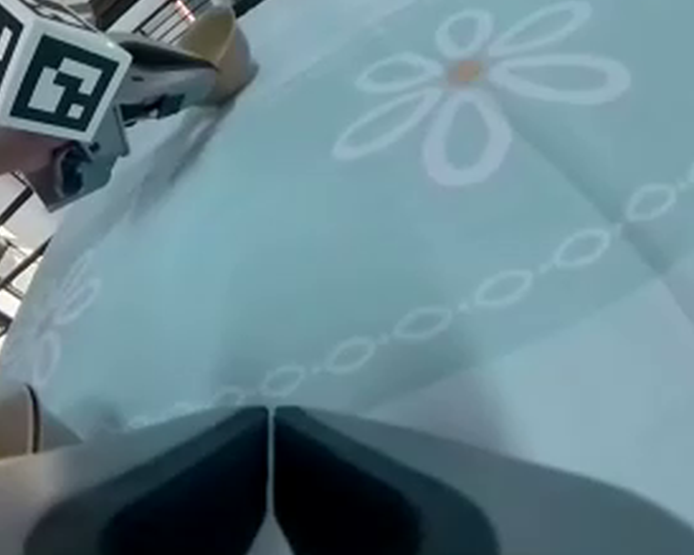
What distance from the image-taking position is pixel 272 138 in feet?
0.876

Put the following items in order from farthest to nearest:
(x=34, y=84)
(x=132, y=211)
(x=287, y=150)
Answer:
(x=132, y=211)
(x=287, y=150)
(x=34, y=84)

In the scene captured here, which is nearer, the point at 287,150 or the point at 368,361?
the point at 368,361

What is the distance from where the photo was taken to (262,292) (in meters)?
0.183

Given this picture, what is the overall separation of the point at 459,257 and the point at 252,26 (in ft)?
1.966

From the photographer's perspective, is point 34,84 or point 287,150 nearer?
point 34,84

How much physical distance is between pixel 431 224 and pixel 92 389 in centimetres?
21.6

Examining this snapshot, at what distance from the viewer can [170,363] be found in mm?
184

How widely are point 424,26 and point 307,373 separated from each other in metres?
0.259

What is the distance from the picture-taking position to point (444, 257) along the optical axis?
0.484ft

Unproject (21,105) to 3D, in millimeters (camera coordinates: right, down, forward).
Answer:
(-175, -91, 147)

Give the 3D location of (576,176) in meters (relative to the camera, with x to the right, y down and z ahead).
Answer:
(0.088, -0.036, 0.136)

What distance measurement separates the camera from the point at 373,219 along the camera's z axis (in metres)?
0.175

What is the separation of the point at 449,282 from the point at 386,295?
24mm

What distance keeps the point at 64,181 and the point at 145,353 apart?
166mm

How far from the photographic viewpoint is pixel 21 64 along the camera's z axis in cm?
13.4

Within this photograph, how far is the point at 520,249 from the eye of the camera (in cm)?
13.4

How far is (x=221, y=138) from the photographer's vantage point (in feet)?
1.037

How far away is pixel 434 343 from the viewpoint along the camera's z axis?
5.19 inches

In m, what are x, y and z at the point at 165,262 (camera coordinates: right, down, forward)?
(-0.122, -0.008, 0.241)

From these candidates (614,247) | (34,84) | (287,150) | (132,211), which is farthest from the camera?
(132,211)

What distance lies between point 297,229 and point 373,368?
90 millimetres

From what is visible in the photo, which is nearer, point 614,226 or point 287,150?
point 614,226
